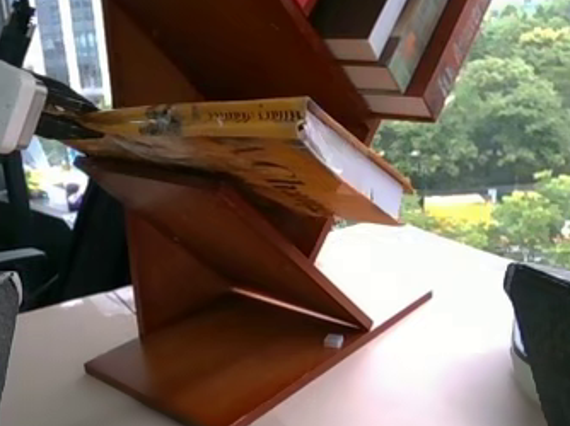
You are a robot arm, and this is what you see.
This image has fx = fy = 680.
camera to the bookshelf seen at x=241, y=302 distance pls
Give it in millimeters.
658

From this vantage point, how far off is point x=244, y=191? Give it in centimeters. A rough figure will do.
50

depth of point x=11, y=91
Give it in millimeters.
364

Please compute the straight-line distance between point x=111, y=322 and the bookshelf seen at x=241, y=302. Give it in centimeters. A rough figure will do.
13

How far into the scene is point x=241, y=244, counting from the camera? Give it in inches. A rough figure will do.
21

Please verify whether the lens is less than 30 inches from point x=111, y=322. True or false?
true

